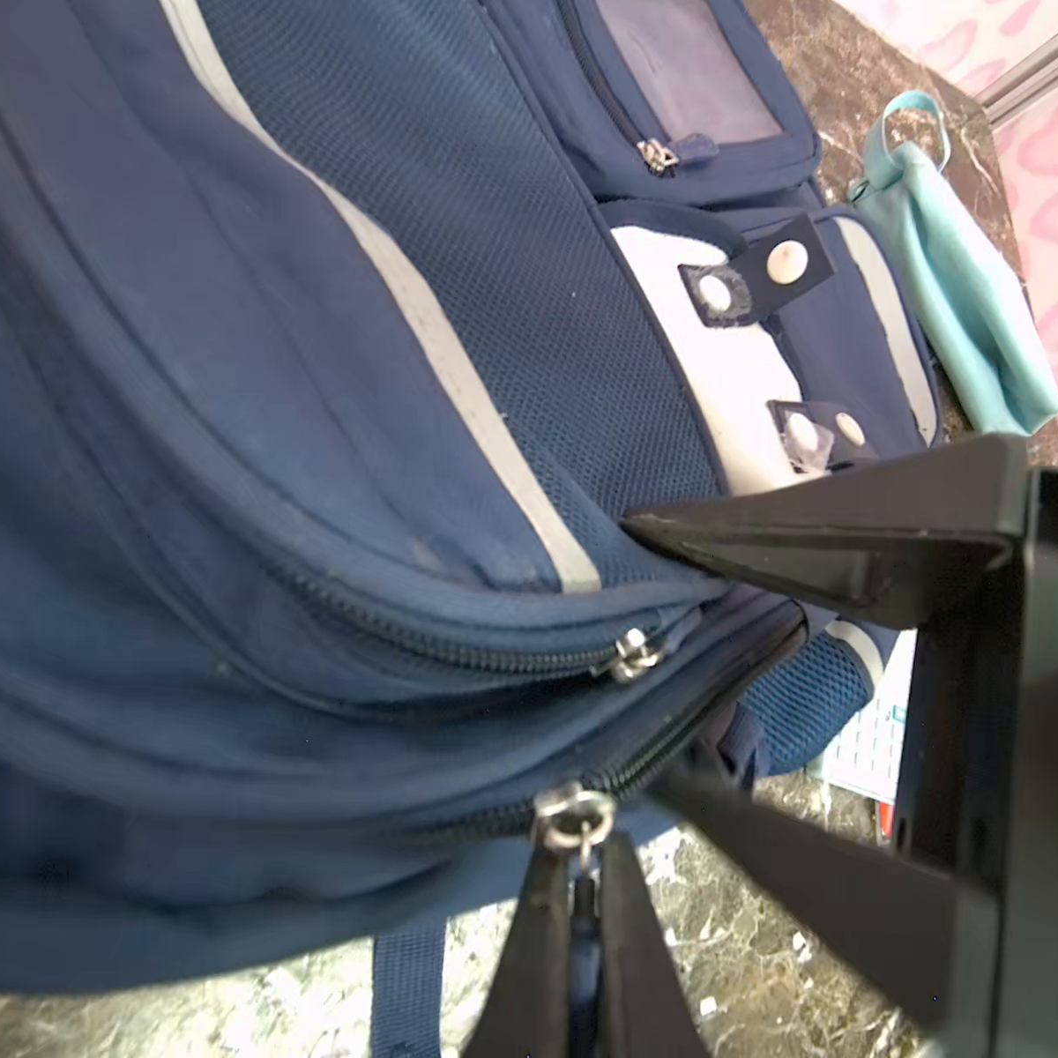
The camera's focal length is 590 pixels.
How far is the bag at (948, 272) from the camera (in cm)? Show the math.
Real size: about 26.4 cm
Opposite edges: (879, 119), (1022, 434)
Size in the image = sqrt((1022 - 879)^2 + (434 - 119)^2) = 346 px
Distance = focal length * real size / size in the image = 590 * 26.4 / 346 = 45.0 cm
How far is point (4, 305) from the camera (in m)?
0.092
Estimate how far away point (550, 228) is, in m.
0.178
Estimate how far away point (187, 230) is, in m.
0.097
